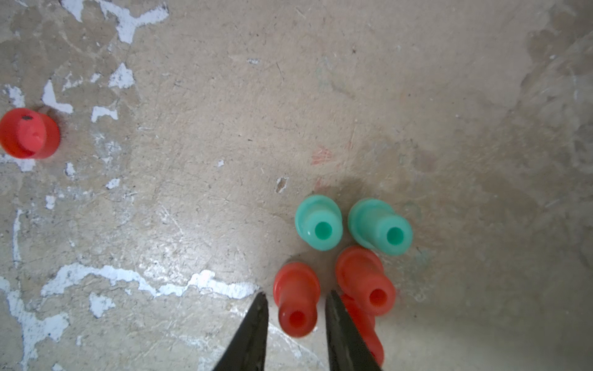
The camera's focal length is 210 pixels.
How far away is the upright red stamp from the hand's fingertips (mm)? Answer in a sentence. The upright red stamp lies roughly 5 mm from the fingertips.
